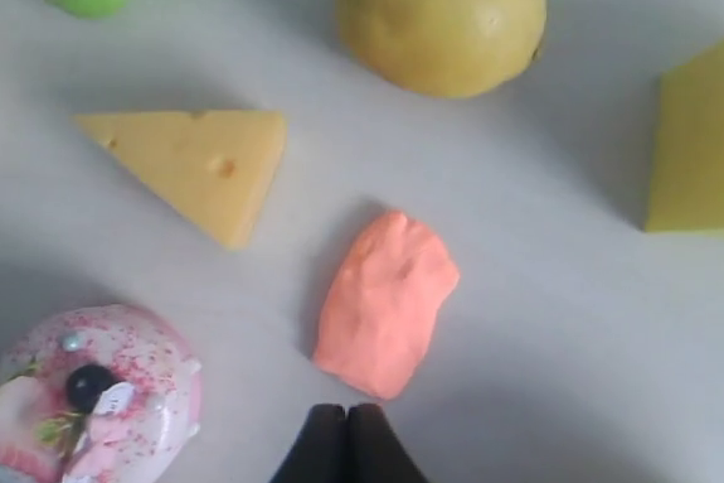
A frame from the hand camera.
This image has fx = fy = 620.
If the gripper slid straight sideways into the cheese wedge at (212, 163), which side of the cheese wedge, as the camera sees it, would not take the hit, right or left?
(A) right
(B) left
Answer: (B) left
If the picture were mirrored top-to-bottom, would the cheese wedge then sit nearer the top edge than the pink strawberry cake?
(A) yes
(B) no
Answer: (B) no
A pointer held at the pink strawberry cake should indicate the cheese wedge. Which way in the image does it aim horizontally, left or right?
(A) right
(B) left
Answer: (A) right
Reading the picture downward from its upper edge, which comes last, the pink strawberry cake or the cheese wedge?
(A) the cheese wedge
(B) the pink strawberry cake
Answer: (B) the pink strawberry cake
